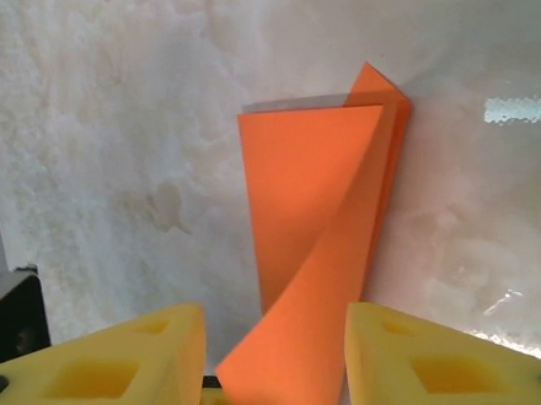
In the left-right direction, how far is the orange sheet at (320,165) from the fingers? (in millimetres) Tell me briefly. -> Close to 14 mm to the right.
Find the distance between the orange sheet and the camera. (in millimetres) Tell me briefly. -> I'd say 150 mm.
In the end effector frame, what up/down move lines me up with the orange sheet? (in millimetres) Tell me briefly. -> Just 1 mm up.
